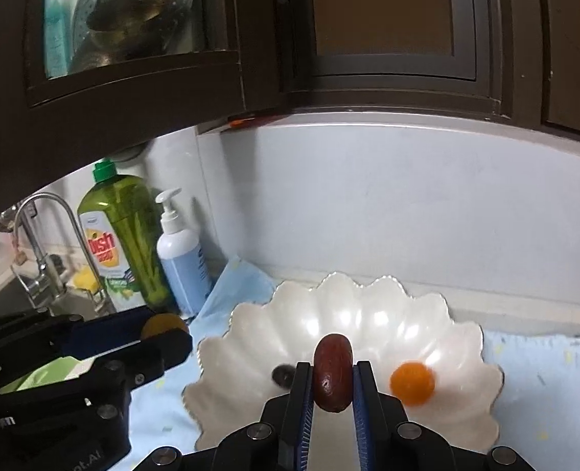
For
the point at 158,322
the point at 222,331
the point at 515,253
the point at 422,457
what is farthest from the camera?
the point at 222,331

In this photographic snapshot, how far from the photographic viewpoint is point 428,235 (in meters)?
0.321

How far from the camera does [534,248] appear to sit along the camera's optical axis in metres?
0.270

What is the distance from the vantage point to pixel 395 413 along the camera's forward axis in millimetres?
78

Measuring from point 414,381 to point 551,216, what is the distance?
22.7 cm

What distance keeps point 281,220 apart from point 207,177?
0.115 metres

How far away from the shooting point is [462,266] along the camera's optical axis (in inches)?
12.57

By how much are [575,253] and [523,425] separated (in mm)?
201

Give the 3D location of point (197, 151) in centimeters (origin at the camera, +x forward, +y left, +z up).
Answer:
(38.9, 12.1, 11.1)

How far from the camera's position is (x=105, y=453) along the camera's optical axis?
0.064 m

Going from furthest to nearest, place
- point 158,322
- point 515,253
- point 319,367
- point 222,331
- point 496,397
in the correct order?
point 222,331, point 515,253, point 496,397, point 158,322, point 319,367

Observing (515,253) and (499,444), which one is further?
(515,253)

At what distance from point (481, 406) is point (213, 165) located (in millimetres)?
393

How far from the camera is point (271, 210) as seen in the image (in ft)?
1.270

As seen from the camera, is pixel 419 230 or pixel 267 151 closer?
pixel 419 230

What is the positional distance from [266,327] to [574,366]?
14.42 inches

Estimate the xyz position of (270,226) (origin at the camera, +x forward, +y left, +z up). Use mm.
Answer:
(399, 25, 12)

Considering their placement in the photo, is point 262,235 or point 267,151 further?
point 262,235

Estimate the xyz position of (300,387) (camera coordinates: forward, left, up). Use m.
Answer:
(0.095, -0.002, -0.050)

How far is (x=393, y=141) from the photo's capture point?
293 mm

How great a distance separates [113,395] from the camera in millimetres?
91

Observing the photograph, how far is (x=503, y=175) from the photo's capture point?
10.12 inches

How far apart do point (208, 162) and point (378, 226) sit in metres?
0.225
